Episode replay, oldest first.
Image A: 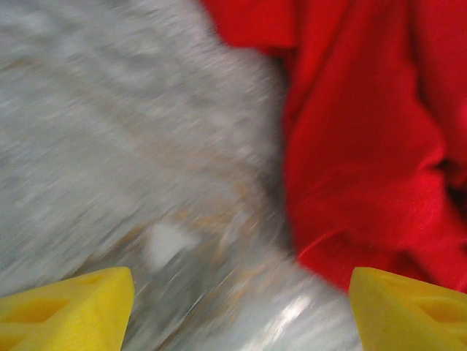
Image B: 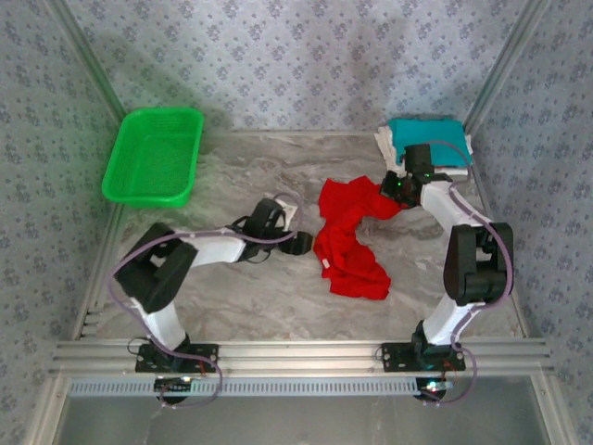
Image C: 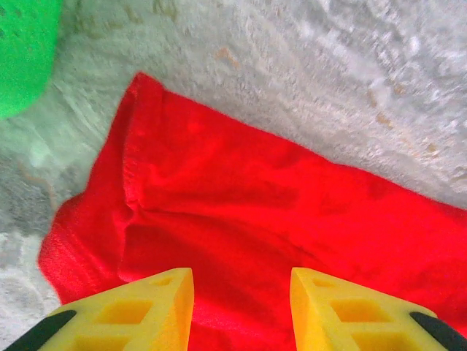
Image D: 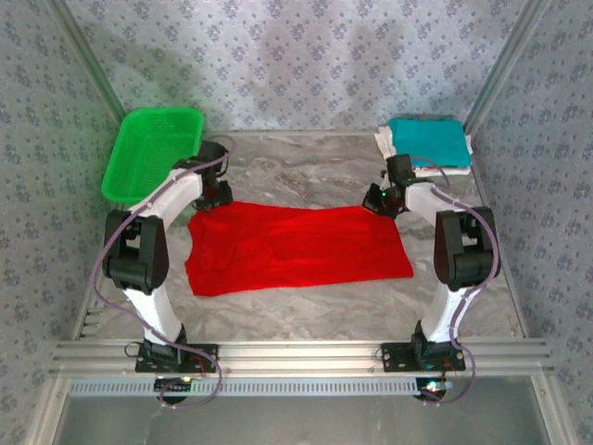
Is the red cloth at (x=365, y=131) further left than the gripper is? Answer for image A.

no

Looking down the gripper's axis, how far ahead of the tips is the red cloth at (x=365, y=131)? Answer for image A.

4.8 cm in the pointing direction.

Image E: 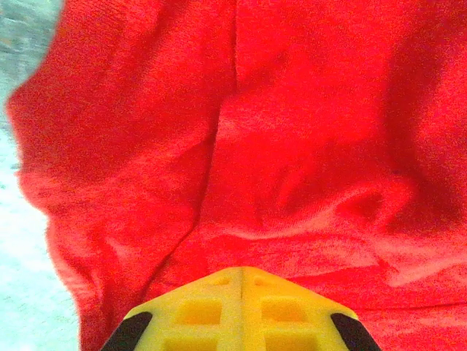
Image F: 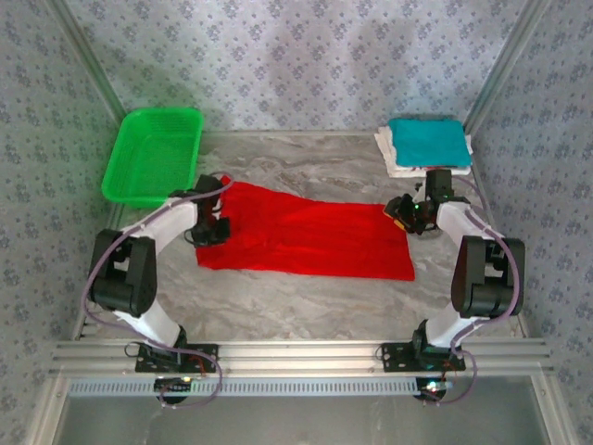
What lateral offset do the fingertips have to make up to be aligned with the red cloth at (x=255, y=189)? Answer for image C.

Maybe 0.8 cm right.

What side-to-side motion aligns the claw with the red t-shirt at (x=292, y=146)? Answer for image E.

Looks like 2.0 cm right.

